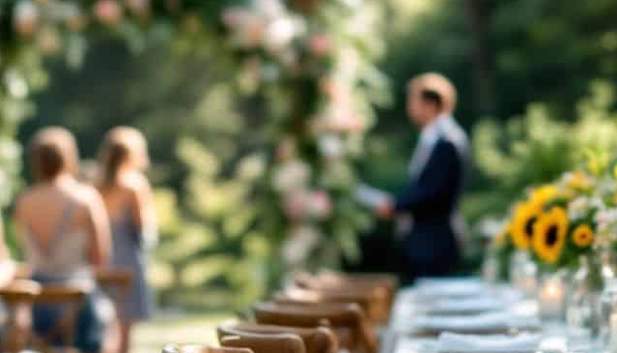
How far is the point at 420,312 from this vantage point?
16.3 ft

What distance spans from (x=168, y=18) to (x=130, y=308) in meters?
2.16

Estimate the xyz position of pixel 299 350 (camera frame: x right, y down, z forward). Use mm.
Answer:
(-18, 355, 2823)

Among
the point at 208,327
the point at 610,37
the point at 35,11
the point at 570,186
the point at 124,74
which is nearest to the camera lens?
the point at 570,186

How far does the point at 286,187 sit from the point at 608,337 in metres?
6.47

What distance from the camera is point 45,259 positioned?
787 centimetres

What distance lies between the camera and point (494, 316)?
14.6 ft

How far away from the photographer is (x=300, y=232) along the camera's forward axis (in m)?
9.80

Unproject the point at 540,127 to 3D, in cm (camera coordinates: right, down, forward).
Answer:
(169, -36, 1010)

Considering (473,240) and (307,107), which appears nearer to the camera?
(307,107)

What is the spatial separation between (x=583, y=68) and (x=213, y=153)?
37.3ft

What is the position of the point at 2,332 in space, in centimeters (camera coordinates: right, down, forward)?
(-164, 83, 743)

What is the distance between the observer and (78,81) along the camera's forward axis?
32680mm

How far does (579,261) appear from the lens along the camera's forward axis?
419 centimetres

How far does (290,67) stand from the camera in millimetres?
9654

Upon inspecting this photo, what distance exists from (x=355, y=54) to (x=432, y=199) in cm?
242

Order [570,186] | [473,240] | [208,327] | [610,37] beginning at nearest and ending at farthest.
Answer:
[570,186], [473,240], [208,327], [610,37]

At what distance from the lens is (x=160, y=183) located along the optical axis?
3212cm

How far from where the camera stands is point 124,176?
28.9 ft

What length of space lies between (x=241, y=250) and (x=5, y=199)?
5538 millimetres

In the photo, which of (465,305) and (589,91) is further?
(589,91)

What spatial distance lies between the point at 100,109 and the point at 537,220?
28675 millimetres

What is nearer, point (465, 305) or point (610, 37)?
point (465, 305)
